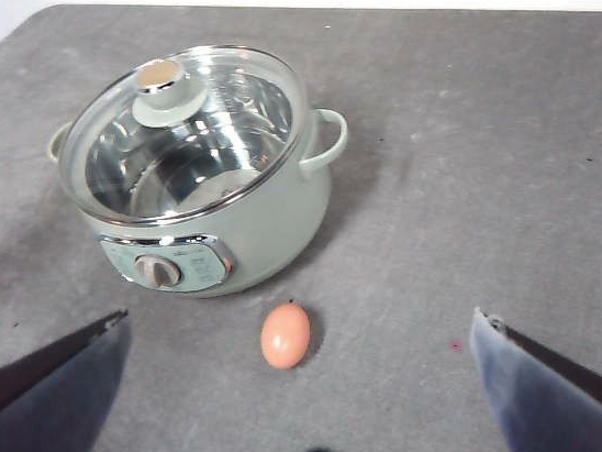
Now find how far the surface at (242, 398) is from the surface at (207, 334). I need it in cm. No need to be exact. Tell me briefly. ~7 centimetres
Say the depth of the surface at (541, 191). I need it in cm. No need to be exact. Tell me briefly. 49 centimetres from the camera.
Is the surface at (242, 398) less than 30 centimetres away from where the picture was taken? nope
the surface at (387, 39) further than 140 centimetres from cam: nope
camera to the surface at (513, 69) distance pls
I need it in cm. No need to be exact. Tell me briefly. Roughly 61 centimetres.
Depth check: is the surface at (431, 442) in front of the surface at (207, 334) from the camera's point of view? yep
